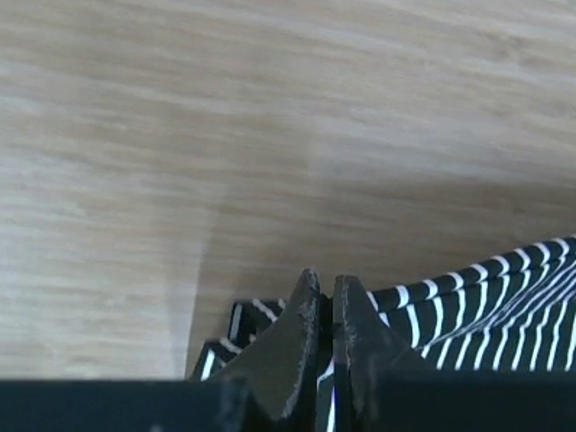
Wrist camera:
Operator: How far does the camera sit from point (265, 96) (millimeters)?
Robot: approximately 219 mm
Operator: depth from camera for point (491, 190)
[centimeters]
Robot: approximately 24.0 cm
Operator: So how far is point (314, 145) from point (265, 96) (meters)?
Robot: approximately 0.027 m
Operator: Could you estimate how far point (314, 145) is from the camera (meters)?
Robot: approximately 0.226 m
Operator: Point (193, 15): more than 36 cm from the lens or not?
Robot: no
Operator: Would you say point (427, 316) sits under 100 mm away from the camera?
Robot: no
